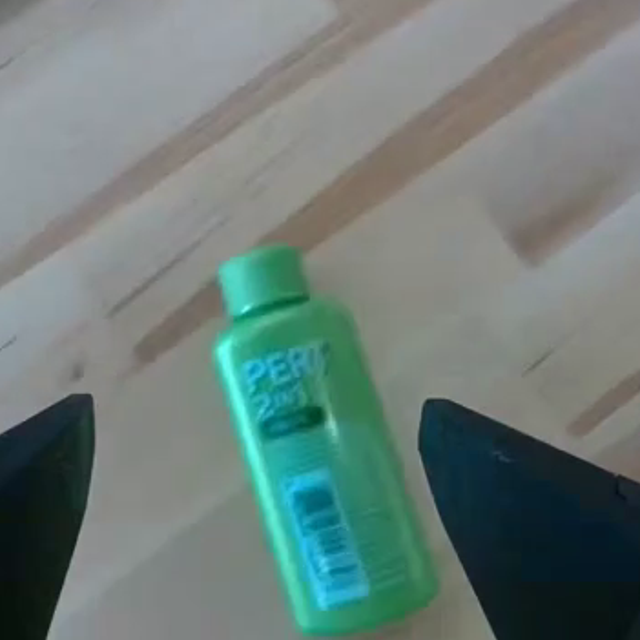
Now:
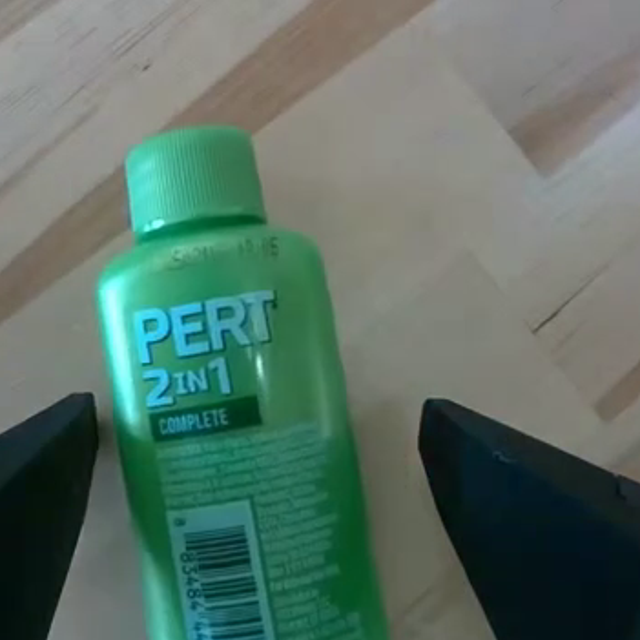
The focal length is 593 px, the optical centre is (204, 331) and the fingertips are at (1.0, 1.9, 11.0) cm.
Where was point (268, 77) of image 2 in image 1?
[333, 202]
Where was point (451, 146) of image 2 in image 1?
[460, 247]
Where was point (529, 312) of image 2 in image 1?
[520, 360]
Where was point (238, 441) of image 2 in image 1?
[314, 432]
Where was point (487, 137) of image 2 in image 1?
[487, 242]
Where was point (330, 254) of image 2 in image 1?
[368, 317]
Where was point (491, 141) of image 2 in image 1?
[490, 244]
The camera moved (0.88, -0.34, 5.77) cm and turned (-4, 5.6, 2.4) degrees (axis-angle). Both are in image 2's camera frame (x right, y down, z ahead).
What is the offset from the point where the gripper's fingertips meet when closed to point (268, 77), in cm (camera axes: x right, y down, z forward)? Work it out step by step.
Match in image 1: (333, 202)
Lens distortion: small
With the camera's turn undone = (333, 202) rotated by (4, -5.6, -2.4) degrees = (269, 156)
Parallax in y = 156 - 77 = 79 px
Pixels from centre = 156 - 331 = -175 px
Depth = (focal length · move down - pixels from centre · move ahead) / parallax = (593 · (-0.34) - (-175) · 5.77) / 79 = (-201.62 - (-1009.75)) / 79 = 808.13 / 79 = 10.2 cm
Right of the camera = (x - centre x) · depth / focal length = (268 - 204) · 10.2 / 593 = 1.1 cm
Down from the camera = (y - centre y) · depth / focal length = (77 - 331) · 10.2 / 593 = -4.4 cm
Offset = (right, down, depth) - fingertips = (1.1, -4.4, 10.2) - (1.0, 1.9, 11.0) = (0.1, -6.3, -0.8) cm
Would closing now pinch that exact spot? no
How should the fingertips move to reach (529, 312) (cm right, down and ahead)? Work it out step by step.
Match in image 1: (520, 360)
Lens distortion: small
With the camera's turn undone = (520, 360) rotated by (4, -5.6, -2.4) degrees = (449, 307)
Parallax in x = 449 - 529 = -80 px
Pixels from centre = 449 - 204 = 245 px
Depth = (focal length · move right - pixels from centre · move ahead) / parallax = (593 · 0.88 - 245 · 5.77) / (-80) = (521.84 - 1413.65) / (-80) = -891.81 / (-80) = 11.1 cm
Right of the camera = (x - centre x) · depth / focal length = (529 - 204) · 11.1 / 593 = 6.1 cm
Down from the camera = (y - centre y) · depth / focal length = (312 - 331) · 11.1 / 593 = -0.4 cm
Offset = (right, down, depth) - fingertips = (6.1, -0.4, 11.1) - (1.0, 1.9, 11.0) = (5.1, -2.3, 0.1) cm
Would closing now pinch that exact spot? no
